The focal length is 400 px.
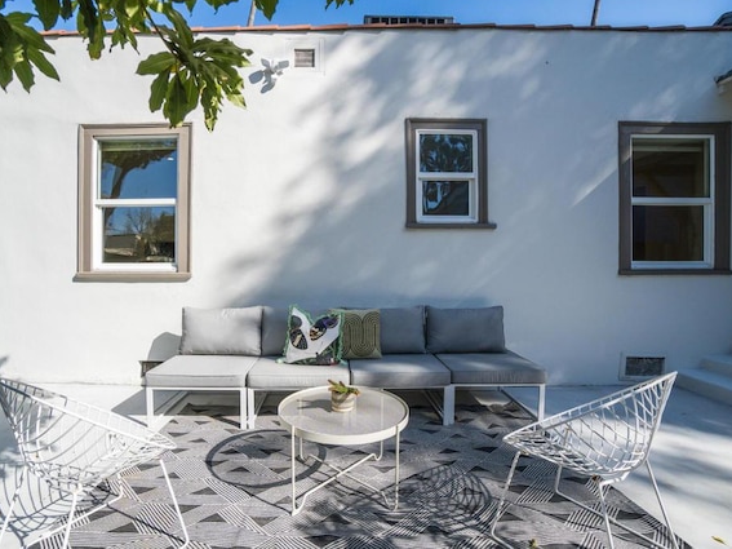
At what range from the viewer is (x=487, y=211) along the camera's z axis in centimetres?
441

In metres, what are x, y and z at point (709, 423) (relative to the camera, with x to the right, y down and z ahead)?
(2.81, 1.22, 3.43)

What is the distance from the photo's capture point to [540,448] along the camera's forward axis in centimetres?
206

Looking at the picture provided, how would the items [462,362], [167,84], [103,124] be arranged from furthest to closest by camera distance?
1. [103,124]
2. [462,362]
3. [167,84]

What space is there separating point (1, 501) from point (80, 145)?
356 cm

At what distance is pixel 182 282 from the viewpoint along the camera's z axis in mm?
4251

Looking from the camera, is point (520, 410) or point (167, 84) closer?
point (167, 84)

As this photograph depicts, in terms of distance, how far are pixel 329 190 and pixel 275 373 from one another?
6.81ft

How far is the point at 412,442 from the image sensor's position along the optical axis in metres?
2.98

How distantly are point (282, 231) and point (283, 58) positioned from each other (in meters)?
1.89

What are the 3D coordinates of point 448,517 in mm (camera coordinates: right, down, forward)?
(428, 1272, 2122)

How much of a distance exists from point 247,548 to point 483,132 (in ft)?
13.8

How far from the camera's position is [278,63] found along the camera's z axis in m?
4.22

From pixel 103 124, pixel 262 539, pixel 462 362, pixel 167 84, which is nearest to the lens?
pixel 167 84

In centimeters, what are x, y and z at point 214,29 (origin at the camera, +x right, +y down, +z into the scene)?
(-164, -265, 423)

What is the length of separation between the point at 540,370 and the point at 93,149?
5014 millimetres

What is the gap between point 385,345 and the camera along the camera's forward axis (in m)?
3.89

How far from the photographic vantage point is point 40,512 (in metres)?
2.04

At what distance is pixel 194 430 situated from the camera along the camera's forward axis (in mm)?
3073

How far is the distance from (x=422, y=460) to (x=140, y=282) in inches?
134

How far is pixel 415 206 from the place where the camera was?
4377 millimetres

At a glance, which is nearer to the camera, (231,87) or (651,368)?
(231,87)
